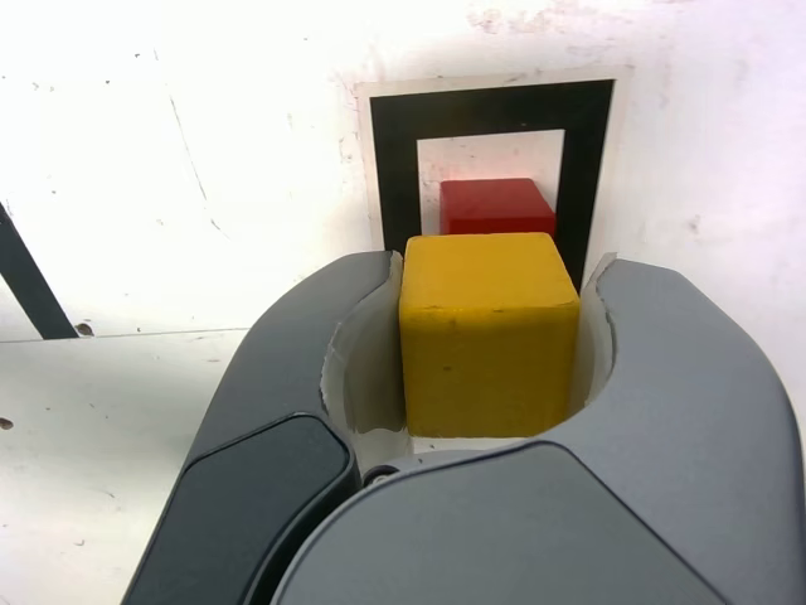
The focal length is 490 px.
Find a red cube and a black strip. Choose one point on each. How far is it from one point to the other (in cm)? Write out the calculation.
Red cube: pixel (499, 204), depth ≈ 19.5 cm
Black strip: pixel (20, 271), depth ≈ 24.0 cm
Offset across the image ≈ 22.7 cm
Depth offset = 24.0 - 19.5 = 4.5 cm
Total distance = √(offset across the image² + depth offset²) = √(22.7² + 4.5²) = 23.1 cm
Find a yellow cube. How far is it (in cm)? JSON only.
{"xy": [474, 387], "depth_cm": 11.2}
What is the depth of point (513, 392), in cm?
11.2
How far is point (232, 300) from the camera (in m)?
0.251
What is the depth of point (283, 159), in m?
0.210
